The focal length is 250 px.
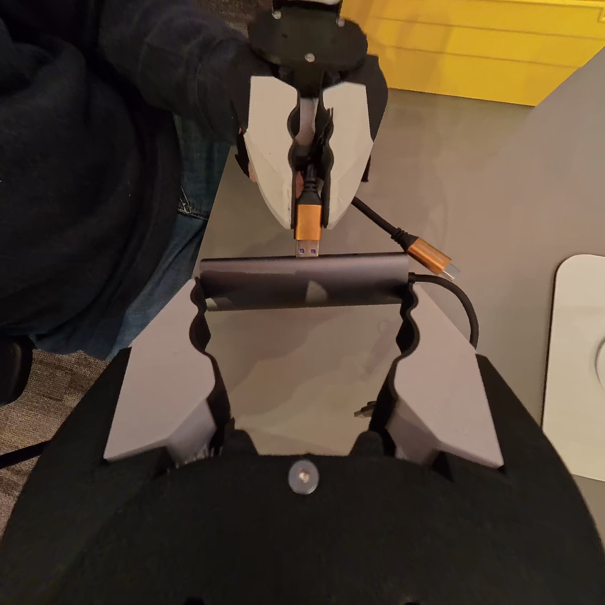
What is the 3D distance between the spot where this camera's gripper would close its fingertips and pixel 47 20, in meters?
0.348

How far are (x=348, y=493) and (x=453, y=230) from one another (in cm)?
32.2

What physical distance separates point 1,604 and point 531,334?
1.234 ft

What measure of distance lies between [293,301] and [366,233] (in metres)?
0.201

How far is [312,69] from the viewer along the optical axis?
0.496 ft

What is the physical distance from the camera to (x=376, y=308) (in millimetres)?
291

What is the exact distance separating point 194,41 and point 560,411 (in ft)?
1.643

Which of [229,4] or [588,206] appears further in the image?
[229,4]

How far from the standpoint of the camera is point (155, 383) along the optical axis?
0.072 m

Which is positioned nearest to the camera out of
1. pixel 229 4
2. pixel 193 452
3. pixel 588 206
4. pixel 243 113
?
pixel 193 452

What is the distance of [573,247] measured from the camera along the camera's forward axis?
0.282 meters

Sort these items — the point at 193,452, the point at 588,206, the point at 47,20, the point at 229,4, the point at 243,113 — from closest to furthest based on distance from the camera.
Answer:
the point at 193,452 → the point at 243,113 → the point at 47,20 → the point at 588,206 → the point at 229,4

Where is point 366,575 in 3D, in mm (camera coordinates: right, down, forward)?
(10, 41, 38)

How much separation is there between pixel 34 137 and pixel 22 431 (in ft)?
4.555

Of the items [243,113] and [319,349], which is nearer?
[243,113]

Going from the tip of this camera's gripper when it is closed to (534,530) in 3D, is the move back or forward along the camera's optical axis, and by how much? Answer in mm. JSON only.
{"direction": "back", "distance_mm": 106}

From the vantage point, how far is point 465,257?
0.952 ft

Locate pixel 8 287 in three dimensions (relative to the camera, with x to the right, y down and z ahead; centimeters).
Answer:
(-26.0, -1.3, 22.5)

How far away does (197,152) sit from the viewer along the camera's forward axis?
0.343m

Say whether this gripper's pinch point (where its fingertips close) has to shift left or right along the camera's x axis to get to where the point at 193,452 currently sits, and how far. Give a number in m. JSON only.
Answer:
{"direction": "left", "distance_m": 0.029}

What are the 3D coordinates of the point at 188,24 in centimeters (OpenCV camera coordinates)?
(-10.2, -24.9, 22.8)

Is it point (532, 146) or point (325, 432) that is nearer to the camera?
point (325, 432)

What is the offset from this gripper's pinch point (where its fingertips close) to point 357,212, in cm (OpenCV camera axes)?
(6.6, -9.4, 15.5)

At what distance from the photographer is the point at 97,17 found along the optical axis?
0.802ft

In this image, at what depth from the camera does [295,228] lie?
0.430 feet

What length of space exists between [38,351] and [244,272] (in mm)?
1432

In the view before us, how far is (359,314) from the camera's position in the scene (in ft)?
0.959
